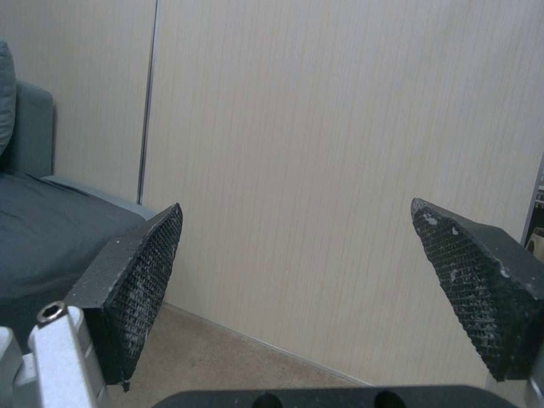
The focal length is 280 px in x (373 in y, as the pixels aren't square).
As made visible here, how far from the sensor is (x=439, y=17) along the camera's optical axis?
802 mm

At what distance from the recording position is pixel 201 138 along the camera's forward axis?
101.8 cm

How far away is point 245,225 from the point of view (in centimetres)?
102.0

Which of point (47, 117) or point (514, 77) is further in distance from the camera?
point (47, 117)

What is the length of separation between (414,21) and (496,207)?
19.12 inches

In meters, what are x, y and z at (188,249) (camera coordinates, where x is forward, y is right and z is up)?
(1.079, -0.324, -0.127)

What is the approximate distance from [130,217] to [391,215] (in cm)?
88.4

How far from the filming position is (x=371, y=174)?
0.903 meters

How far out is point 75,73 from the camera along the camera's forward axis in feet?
3.603

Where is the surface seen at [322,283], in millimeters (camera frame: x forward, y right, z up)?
(985, 179, -206)

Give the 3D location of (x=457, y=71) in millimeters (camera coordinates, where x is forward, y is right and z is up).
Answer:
(809, 552, 302)

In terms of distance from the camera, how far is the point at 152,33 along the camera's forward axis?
3.308 feet

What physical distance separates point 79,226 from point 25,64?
749 millimetres

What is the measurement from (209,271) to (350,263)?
1.738ft

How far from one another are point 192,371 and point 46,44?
1.125m

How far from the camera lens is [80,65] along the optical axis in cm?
108.8

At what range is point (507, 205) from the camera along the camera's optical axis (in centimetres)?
80.8

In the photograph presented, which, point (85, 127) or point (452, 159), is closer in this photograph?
point (452, 159)

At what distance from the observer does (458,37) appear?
797 mm

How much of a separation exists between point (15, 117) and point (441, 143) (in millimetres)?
1485

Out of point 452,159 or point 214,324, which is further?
point 214,324
